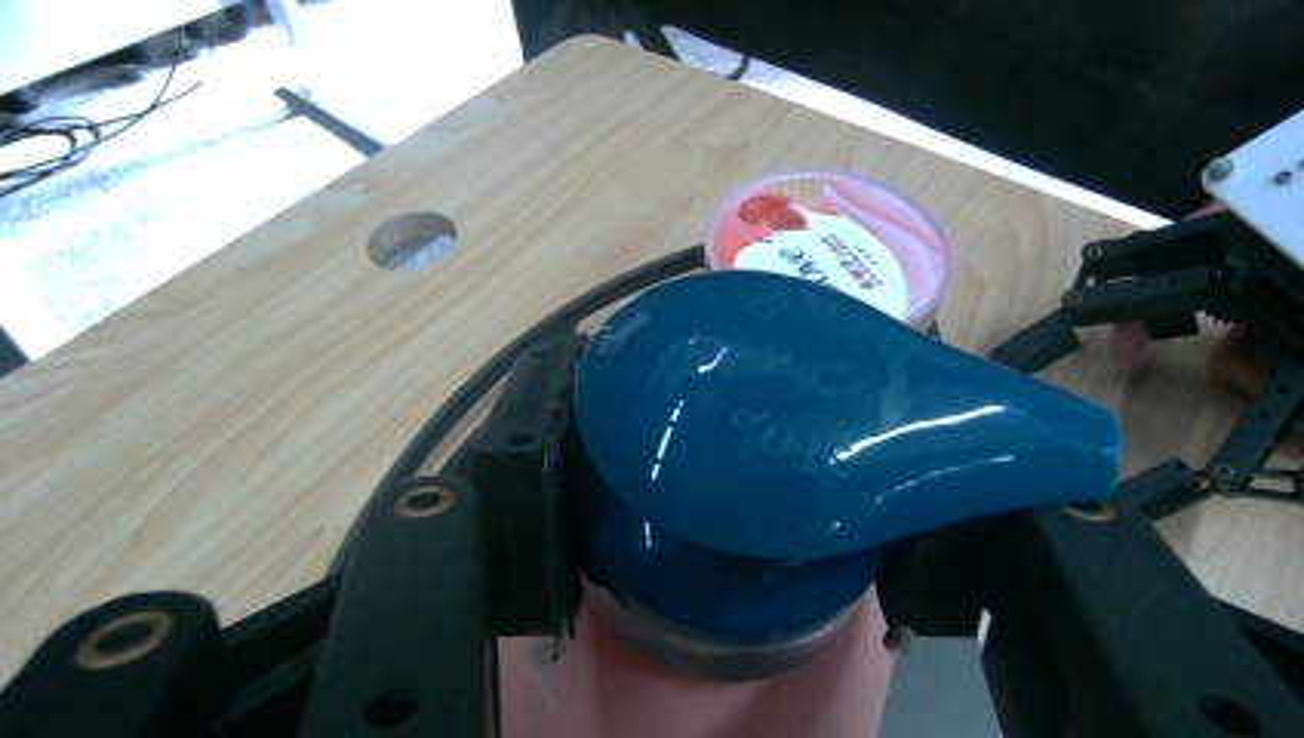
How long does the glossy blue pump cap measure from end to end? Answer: Roughly 5 cm.
